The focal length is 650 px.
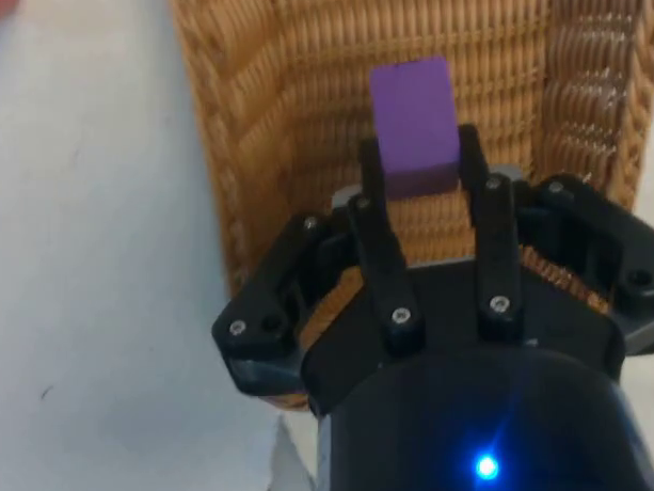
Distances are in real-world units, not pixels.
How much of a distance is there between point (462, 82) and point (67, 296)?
0.833 ft

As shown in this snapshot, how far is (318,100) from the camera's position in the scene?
315mm

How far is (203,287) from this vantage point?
1.274 ft

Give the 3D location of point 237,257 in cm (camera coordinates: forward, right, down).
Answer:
(30.3, -4.2, 0.6)

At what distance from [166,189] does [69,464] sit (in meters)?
0.240

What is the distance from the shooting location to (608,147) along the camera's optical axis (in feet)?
0.945

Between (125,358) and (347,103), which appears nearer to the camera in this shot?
(347,103)

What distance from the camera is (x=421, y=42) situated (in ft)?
0.989

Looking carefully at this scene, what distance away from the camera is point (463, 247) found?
36.2cm

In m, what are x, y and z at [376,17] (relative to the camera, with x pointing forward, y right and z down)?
(0.295, 0.022, -0.102)

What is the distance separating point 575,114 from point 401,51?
8.5 cm

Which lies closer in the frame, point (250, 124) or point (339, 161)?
point (250, 124)

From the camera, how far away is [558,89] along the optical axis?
30.6 centimetres

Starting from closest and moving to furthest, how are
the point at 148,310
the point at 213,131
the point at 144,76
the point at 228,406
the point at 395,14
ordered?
the point at 213,131 → the point at 395,14 → the point at 144,76 → the point at 148,310 → the point at 228,406

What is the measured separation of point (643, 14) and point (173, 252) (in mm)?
260

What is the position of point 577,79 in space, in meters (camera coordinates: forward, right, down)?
(0.293, 0.112, -0.074)

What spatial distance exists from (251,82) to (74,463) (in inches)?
12.86

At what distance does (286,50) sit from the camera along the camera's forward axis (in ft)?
0.991

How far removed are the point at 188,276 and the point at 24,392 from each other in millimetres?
145

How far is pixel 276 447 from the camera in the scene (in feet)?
1.535

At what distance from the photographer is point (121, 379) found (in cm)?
42.4

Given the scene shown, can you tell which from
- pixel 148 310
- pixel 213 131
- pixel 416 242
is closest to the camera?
pixel 213 131

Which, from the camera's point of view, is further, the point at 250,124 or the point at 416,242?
the point at 416,242
